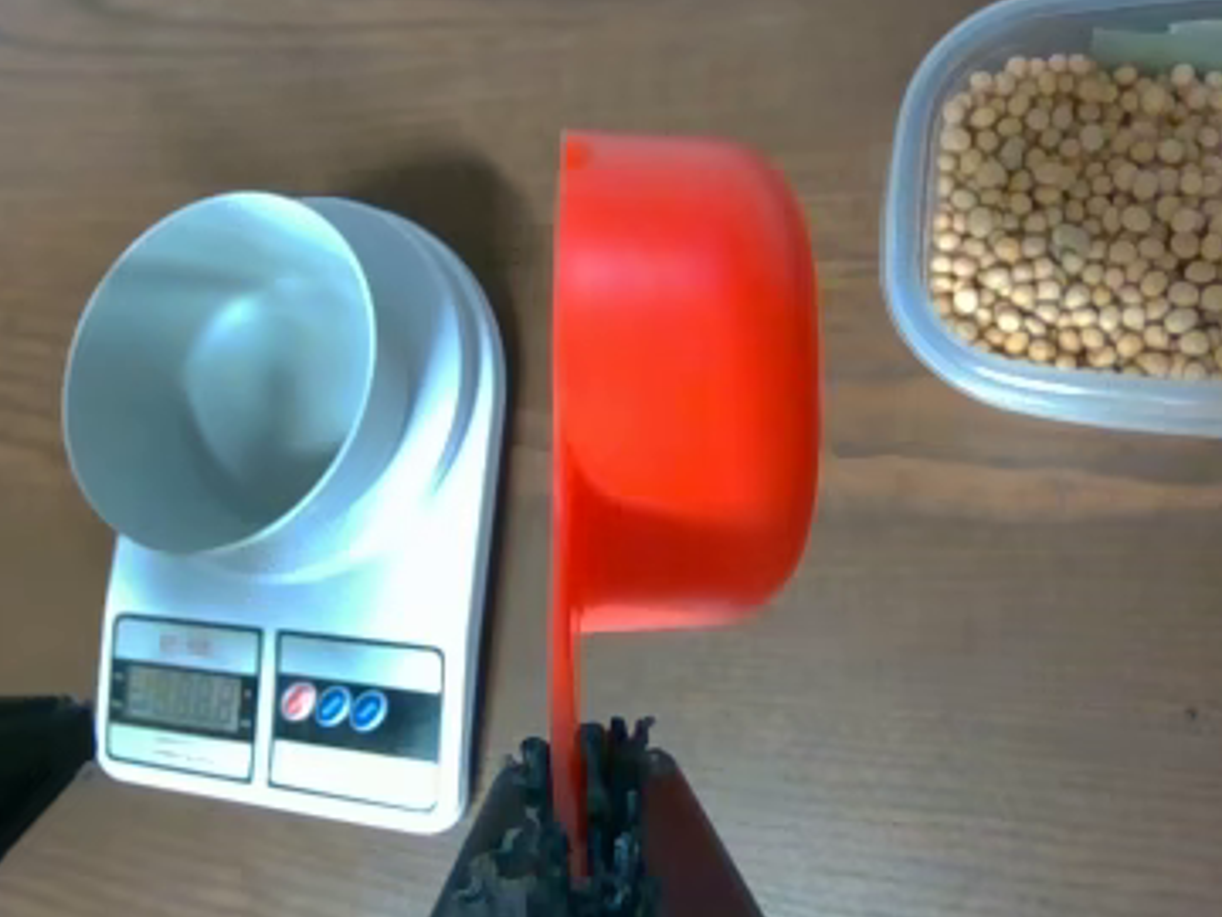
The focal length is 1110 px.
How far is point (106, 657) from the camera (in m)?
0.420
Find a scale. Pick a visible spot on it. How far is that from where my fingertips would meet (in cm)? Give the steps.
Where the fingertips would meet: at (553, 854), depth: about 9.5 cm
Scale: at (290, 640), depth: about 39.2 cm
Forward = object depth - fingertip depth = 39.2 - 9.5 = 29.7 cm
Right of the fingertips: about -9.4 cm
Down from the fingertips: about 3.3 cm
Total distance = sqrt(forward^2 + right^2 + down^2) = sqrt(29.7^2 + (-9.4)^2 + 3.3^2) = 31.3 cm
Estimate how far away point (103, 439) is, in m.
0.373
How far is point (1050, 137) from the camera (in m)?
0.302
